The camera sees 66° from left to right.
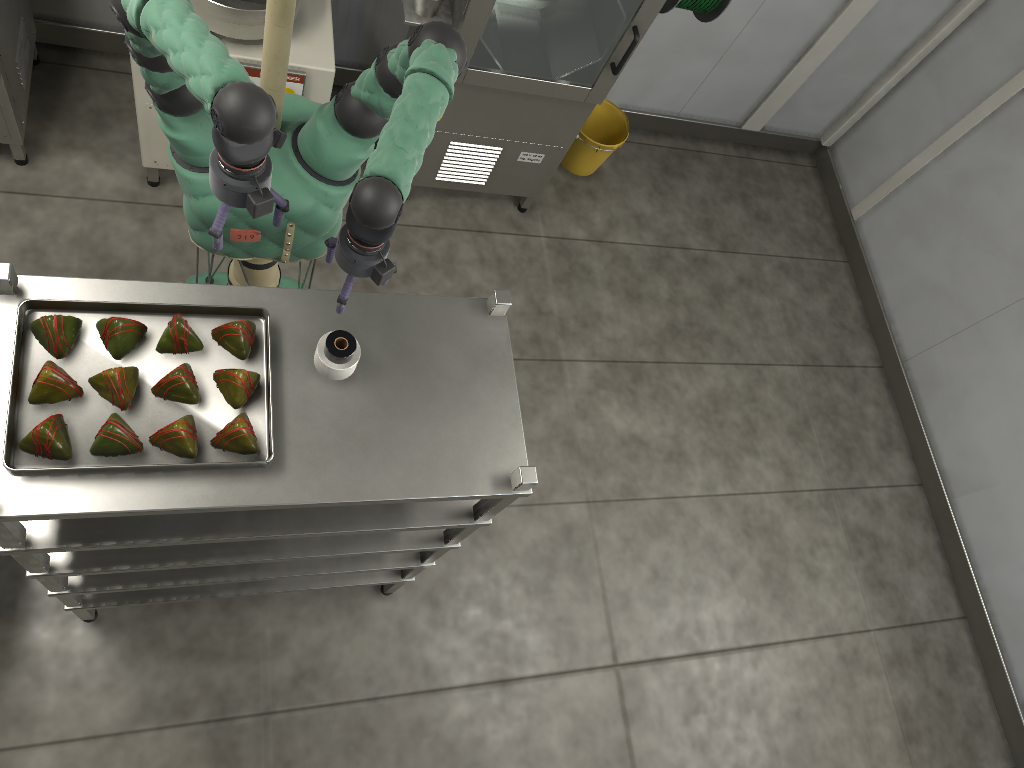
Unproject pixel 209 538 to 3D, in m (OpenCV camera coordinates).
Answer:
(-0.589, 0.301, 1.522)

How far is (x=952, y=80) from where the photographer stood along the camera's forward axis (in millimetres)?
3531

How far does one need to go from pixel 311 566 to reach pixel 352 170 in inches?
40.02

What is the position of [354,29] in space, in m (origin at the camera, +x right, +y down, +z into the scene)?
(-0.635, -1.429, 3.149)

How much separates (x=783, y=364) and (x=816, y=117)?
1399 mm

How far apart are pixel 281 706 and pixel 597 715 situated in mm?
1063

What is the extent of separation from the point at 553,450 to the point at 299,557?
4.646 ft

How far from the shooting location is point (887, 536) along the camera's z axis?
11.333 ft

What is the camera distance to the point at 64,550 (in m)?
1.440

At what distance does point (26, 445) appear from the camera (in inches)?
48.05

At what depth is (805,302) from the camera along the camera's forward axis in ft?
12.643

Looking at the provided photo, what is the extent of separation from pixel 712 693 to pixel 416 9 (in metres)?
2.578

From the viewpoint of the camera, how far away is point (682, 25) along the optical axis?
11.023 ft

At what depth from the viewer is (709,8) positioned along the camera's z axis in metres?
2.872

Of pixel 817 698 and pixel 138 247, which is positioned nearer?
pixel 138 247

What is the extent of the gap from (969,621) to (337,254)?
132.45 inches

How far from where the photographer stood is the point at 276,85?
1.610 m

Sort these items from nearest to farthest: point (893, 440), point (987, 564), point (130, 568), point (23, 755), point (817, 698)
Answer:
point (130, 568) → point (23, 755) → point (817, 698) → point (987, 564) → point (893, 440)

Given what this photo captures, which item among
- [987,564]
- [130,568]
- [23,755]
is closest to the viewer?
[130,568]

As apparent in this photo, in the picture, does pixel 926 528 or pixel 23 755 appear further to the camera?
pixel 926 528

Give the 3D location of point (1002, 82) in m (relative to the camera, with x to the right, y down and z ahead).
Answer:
(2.076, -1.276, 3.307)

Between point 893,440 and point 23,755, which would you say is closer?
point 23,755

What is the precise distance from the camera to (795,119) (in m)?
4.057
